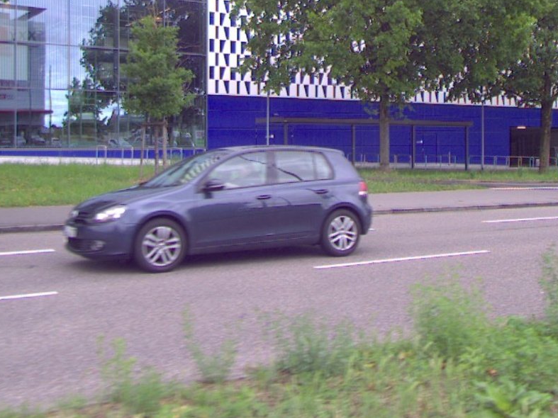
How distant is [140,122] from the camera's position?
21296 mm

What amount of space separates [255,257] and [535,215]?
8.16 meters

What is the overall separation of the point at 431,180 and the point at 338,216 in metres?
15.5

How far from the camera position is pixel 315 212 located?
9.31 meters

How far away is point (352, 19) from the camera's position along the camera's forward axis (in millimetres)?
26569

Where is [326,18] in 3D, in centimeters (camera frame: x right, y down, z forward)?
(195, -747, 2802)

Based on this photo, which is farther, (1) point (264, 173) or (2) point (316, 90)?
(2) point (316, 90)

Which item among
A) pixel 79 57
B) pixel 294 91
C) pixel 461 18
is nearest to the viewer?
pixel 461 18

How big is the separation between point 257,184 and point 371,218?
6.18ft

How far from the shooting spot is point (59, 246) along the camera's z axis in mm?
10313

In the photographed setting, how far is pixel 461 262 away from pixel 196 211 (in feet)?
10.7

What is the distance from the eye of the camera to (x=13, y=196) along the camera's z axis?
54.1ft

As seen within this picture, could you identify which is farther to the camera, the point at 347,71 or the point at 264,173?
the point at 347,71

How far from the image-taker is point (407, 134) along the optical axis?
1919 inches

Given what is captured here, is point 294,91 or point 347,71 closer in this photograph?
point 347,71

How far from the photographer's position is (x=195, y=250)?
847 centimetres

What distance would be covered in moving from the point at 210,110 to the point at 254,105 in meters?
3.01

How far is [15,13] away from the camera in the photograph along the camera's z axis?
3395 cm

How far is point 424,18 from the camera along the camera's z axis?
28.5 metres

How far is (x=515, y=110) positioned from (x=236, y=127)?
25.4m

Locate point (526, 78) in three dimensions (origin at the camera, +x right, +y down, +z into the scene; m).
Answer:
(11.99, -6.09, 33.50)

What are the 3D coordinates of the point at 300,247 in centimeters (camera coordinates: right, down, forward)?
(31, 51, 993)

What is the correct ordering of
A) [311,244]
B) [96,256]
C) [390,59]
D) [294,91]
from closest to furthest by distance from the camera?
[96,256]
[311,244]
[390,59]
[294,91]
